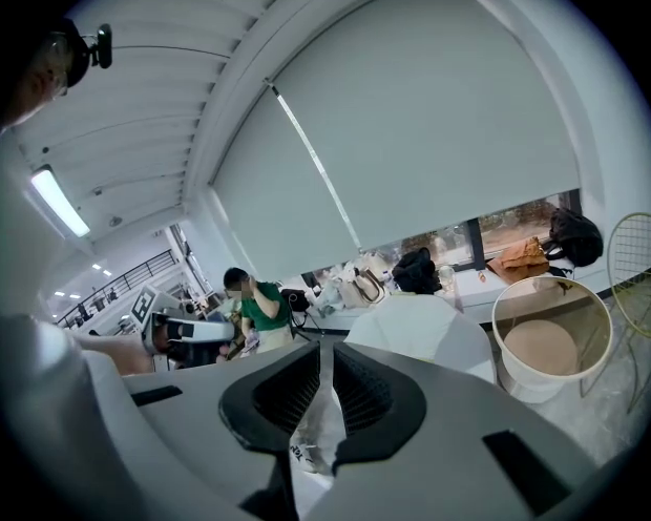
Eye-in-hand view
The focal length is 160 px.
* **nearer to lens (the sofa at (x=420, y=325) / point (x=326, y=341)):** the sofa at (x=420, y=325)
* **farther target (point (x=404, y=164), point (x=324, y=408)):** point (x=324, y=408)
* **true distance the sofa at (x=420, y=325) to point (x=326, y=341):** 3.6 feet
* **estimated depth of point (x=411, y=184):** 2.8 feet
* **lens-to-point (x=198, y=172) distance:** 5.4 feet
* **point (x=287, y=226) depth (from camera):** 5.1 feet
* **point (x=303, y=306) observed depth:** 5.4 feet
